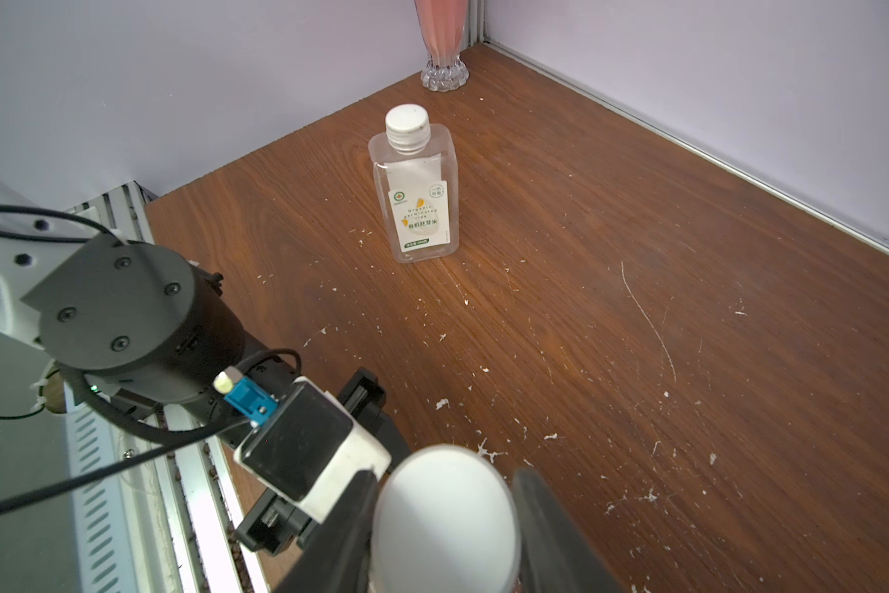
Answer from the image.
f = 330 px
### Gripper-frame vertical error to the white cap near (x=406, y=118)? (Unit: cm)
Move 9 cm up.

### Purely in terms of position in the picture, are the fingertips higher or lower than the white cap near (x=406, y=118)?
The fingertips are lower in the picture.

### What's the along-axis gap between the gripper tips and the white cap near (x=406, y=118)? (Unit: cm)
28 cm along the approach axis.

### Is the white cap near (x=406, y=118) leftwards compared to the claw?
yes

